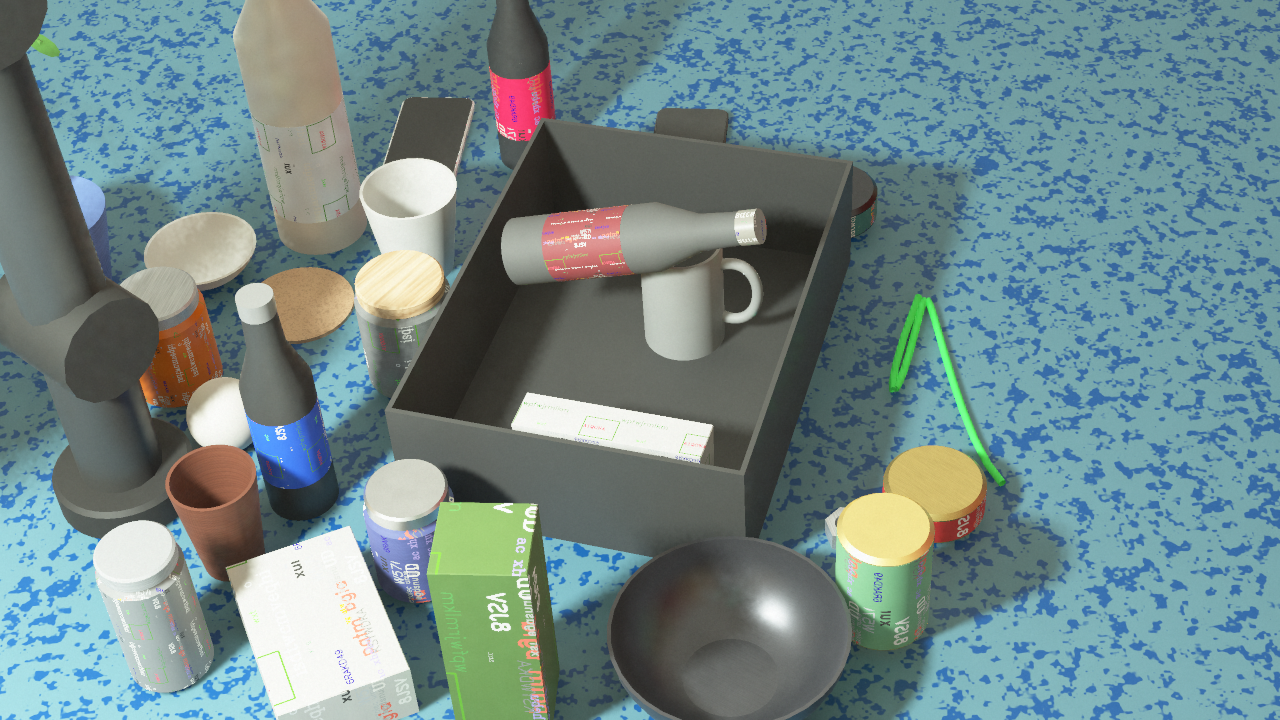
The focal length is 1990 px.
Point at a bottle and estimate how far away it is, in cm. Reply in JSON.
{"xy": [619, 240], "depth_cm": 168.6}
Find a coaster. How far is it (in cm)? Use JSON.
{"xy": [311, 302], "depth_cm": 188.2}
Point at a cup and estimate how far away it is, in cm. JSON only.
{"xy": [413, 198], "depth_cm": 190.8}
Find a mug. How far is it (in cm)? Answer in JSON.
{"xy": [693, 305], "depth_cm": 175.5}
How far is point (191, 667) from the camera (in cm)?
155.0
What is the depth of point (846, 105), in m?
2.066
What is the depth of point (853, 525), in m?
1.507
